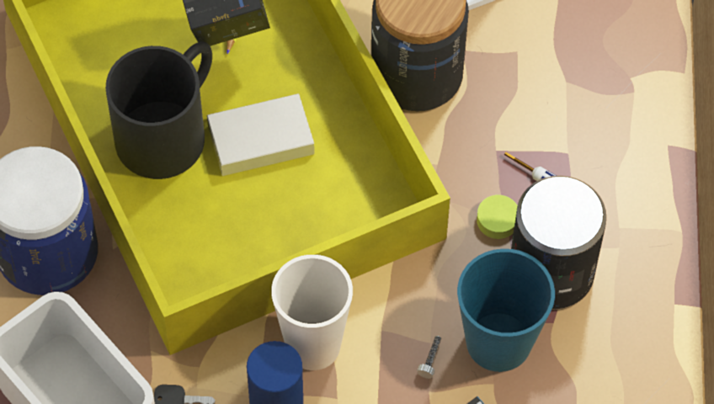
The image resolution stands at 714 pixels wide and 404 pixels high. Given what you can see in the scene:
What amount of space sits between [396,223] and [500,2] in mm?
291

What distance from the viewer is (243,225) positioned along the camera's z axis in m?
2.051

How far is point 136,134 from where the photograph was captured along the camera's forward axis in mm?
2007

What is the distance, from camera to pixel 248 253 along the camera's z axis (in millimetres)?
2038

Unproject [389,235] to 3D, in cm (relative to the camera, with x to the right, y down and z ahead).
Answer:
(2.7, 2.8, 199.1)

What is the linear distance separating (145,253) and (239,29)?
0.211 meters

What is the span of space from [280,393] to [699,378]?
35.8 centimetres

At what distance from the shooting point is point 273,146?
2065 millimetres

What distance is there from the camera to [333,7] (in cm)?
207.5

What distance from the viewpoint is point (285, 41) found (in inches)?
84.25

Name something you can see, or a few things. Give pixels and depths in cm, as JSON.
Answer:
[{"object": "jar", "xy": [45, 222], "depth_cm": 192.4}, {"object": "cap", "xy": [497, 216], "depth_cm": 204.5}]

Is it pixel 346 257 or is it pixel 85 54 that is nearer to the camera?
pixel 346 257

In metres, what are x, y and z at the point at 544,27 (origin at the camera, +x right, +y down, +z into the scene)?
(0.170, -0.159, 2.153)

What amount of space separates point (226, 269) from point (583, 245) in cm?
31.5

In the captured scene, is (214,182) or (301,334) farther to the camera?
(214,182)

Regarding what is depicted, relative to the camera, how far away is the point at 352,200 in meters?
2.063

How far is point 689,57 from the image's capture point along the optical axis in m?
2.138
